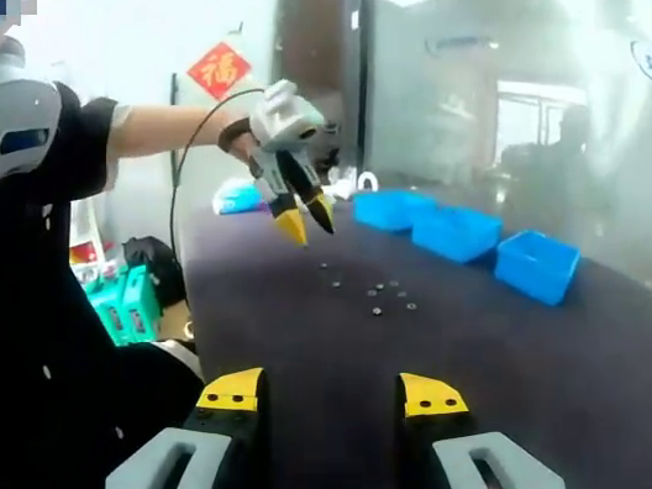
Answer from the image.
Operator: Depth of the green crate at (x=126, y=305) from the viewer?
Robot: 94.0 cm.
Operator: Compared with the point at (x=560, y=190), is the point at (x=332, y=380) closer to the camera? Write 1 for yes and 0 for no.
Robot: 1
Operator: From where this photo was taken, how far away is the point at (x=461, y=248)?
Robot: 36.0 cm.
